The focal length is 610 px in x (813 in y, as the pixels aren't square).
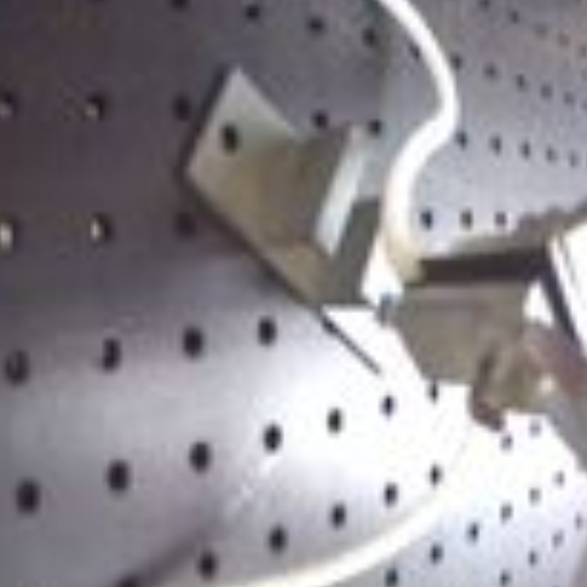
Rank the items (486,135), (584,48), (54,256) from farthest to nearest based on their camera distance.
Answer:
(584,48) > (486,135) > (54,256)

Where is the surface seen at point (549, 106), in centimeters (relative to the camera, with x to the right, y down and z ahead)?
(12.5, -6.9, 27.3)

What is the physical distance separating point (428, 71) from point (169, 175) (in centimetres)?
11.2

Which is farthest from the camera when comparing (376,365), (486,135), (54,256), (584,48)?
(584,48)

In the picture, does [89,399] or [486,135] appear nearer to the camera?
[89,399]

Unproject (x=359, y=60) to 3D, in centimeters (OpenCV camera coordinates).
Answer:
(2.3, -6.1, 20.3)

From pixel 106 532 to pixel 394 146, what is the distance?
0.449 feet

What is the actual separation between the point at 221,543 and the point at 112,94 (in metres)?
0.10

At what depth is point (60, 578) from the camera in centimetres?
14.5

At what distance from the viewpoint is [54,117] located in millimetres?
145

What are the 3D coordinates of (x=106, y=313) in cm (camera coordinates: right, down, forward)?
(-4.9, 0.4, 15.3)

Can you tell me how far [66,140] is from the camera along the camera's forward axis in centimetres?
14.7

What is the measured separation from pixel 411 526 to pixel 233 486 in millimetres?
53

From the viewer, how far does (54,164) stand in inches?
5.71

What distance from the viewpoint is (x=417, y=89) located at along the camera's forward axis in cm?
21.9

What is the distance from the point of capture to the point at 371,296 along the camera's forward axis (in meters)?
0.17

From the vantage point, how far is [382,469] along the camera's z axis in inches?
8.26

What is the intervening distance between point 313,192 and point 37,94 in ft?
0.25

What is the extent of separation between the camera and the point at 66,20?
0.477 feet

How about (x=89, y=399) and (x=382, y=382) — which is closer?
(x=89, y=399)

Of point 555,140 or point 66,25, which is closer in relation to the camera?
point 66,25

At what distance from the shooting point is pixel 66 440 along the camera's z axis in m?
0.15

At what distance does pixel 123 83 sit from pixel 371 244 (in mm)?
76
